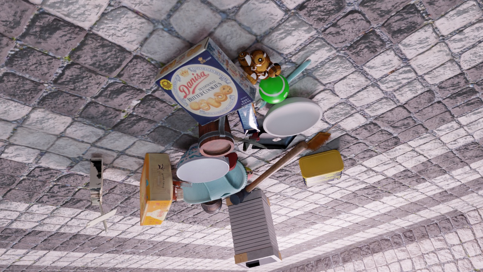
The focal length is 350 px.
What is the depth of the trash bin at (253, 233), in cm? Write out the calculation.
Opposite edges: (254, 189), (270, 263)
Actual size ≈ 28.8 cm
Size in the image = √((270 - 254)² + (263 - 189)²) = 76 px
Distance from the camera = focal length · actual size / size in the image = 350 · 28.8 / 76 = 132.6 cm
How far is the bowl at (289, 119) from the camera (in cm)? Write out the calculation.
Opposite edges: (264, 130), (318, 103)
Actual size ≈ 14.8 cm
Size in the image = √((318 - 264)² + (130 - 103)²) = 60 px
Distance from the camera = focal length · actual size / size in the image = 350 · 14.8 / 60 = 86.3 cm
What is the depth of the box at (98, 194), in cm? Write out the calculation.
Opposite edges: (101, 157), (97, 223)
Actual size ≈ 17.9 cm
Size in the image = √((101 - 97)² + (223 - 157)²) = 66 px
Distance from the camera = focal length · actual size / size in the image = 350 · 17.9 / 66 = 94.9 cm
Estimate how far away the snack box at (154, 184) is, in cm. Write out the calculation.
Opposite edges: (156, 152), (156, 225)
Actual size ≈ 21.0 cm
Size in the image = 225 - 152 = 73 px
Distance from the camera = focal length · actual size / size in the image = 350 · 21.0 / 73 = 100.7 cm
